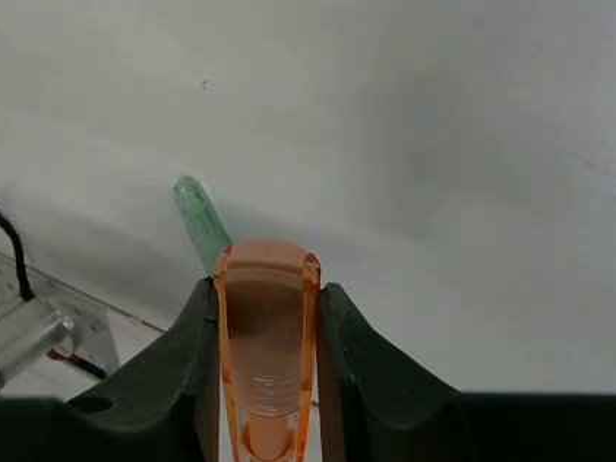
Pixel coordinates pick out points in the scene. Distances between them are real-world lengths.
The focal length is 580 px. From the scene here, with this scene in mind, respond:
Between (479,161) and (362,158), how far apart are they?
0.059 metres

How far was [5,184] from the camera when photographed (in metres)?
0.505

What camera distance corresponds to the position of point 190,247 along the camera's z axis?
40.9cm

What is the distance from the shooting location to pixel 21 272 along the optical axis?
1.785 feet

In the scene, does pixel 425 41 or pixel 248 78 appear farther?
pixel 248 78

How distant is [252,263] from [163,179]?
0.267m

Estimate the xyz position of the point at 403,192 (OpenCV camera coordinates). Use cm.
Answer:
(4.8, -2.0, 29.3)

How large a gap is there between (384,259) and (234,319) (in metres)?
0.218

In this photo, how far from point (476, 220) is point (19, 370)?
1.502 ft

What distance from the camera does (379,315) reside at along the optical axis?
1.139ft

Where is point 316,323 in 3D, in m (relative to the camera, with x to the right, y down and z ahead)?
(0.002, 0.017, 0.109)

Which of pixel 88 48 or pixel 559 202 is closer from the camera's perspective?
pixel 559 202

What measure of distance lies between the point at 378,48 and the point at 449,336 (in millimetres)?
165

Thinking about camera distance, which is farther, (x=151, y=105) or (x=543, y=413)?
(x=151, y=105)

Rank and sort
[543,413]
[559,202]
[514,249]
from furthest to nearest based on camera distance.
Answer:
[514,249]
[559,202]
[543,413]

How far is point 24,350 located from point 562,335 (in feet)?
1.523

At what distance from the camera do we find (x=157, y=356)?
9.2 cm

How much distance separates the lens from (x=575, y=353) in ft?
0.956

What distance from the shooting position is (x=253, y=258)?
5.36 inches

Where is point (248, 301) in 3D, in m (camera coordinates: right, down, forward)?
(-0.014, 0.017, 0.136)

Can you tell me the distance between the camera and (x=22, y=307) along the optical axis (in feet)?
1.786

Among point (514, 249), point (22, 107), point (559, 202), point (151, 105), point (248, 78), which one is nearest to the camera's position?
point (559, 202)

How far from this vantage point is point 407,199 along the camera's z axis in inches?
11.57
